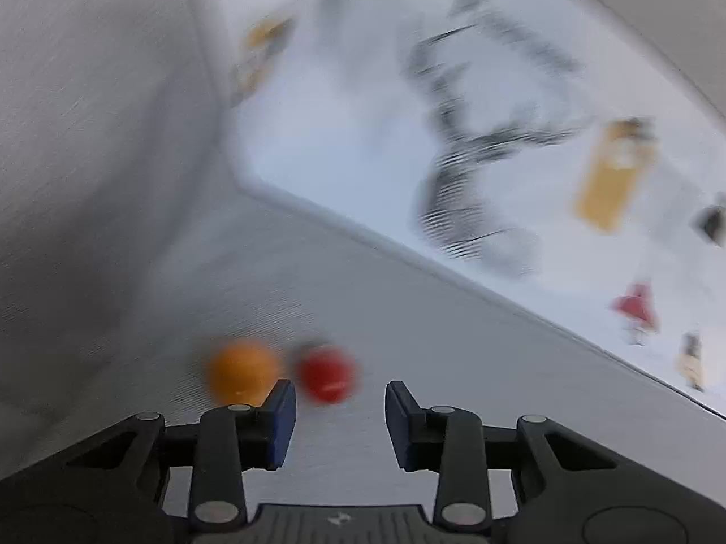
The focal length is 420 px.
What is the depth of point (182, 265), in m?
0.24
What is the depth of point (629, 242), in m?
0.37
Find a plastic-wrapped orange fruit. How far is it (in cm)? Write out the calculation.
Pixel: (243, 370)
Edges: (205, 369), (280, 374)
Span in pixels = √((280 - 205)² + (374 - 369)²) = 75 px
Physical span ≈ 3.9 cm
Distance from the camera = focal length × physical span / span in pixels = 420 × 3.9 / 75 = 21.8 cm
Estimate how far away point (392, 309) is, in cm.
28.9
